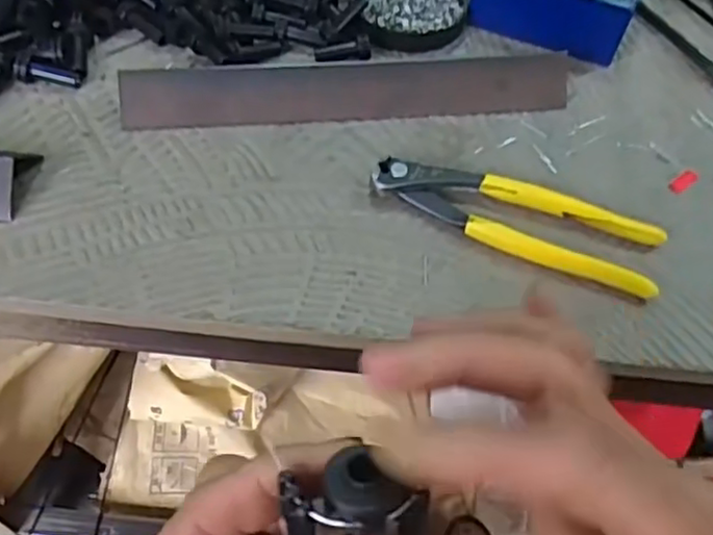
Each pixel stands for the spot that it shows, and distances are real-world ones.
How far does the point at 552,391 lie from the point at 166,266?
0.25 m

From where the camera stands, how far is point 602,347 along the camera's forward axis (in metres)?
0.35

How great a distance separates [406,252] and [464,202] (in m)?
0.05

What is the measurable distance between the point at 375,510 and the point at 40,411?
822 millimetres

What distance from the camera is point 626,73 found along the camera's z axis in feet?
1.61

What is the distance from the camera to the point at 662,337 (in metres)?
0.36

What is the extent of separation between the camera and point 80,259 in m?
0.36

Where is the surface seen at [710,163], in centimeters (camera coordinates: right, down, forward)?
(22.2, -6.5, 43.7)

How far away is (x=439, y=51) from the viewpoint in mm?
492

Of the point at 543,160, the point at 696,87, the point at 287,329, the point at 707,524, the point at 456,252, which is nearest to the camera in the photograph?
the point at 707,524

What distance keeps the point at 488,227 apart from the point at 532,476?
0.818 ft

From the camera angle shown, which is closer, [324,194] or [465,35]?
[324,194]

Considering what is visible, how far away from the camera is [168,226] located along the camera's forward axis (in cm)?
38.2

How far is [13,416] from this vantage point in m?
0.83

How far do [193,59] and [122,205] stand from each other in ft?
0.44

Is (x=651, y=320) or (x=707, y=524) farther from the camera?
(x=651, y=320)

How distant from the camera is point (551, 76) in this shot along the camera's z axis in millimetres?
455

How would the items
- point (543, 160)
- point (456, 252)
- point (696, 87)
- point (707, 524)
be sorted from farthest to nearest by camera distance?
point (696, 87) > point (543, 160) > point (456, 252) > point (707, 524)

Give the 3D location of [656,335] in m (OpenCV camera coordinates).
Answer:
(0.156, 0.035, 0.361)

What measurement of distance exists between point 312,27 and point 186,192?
0.17m

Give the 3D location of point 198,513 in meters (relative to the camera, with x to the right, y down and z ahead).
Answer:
(-0.038, 0.060, 0.167)

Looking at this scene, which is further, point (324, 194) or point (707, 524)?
point (324, 194)

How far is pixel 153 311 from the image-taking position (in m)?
0.35
